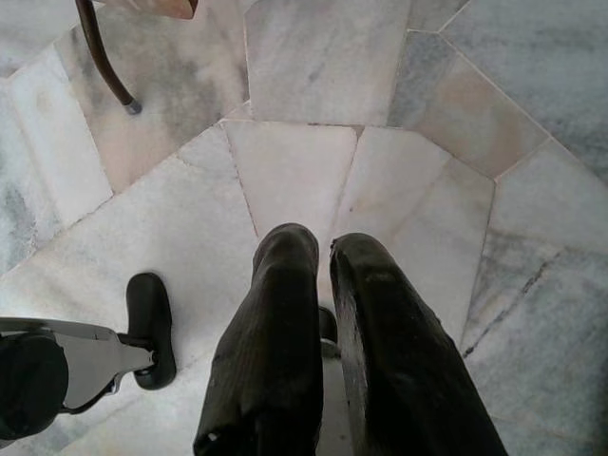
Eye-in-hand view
> Could you check if the surface at (416, 98) is closer to the camera than 900 mm? Yes or no?
Yes
> Taking depth into account, what's the distance between the surface at (322, 185) and the surface at (416, 98)? (Unit: mm)
About 218 mm
> Estimate how far from the lens the surface at (322, 185) is. (Unit: mm)
About 647 mm
> I want to know how far the surface at (24, 245) is from the camera. (Unit: mm)
About 687 mm
> Please estimate how far the surface at (598, 94) lies from the surface at (293, 26). (Unit: mm)
About 523 mm
